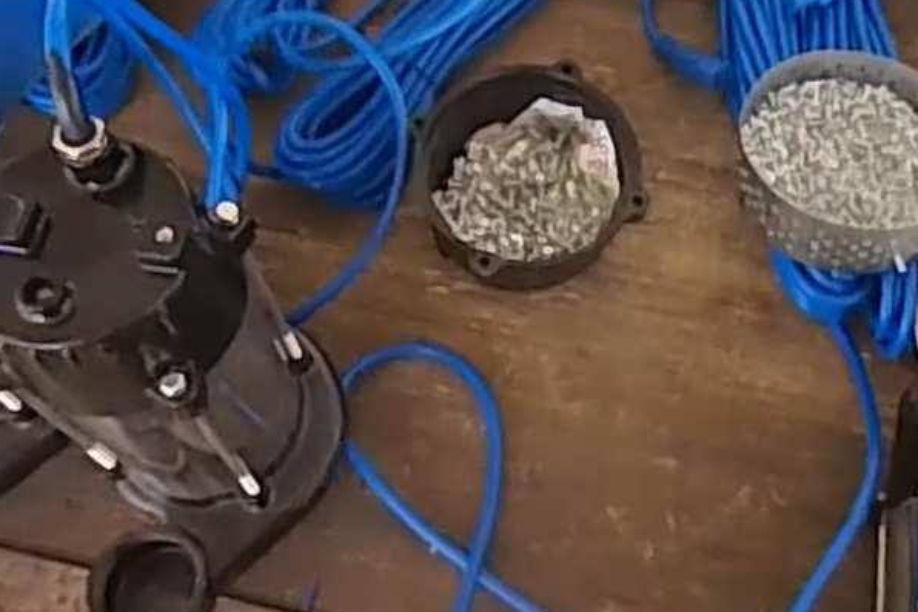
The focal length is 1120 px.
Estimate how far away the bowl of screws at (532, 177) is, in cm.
67.2
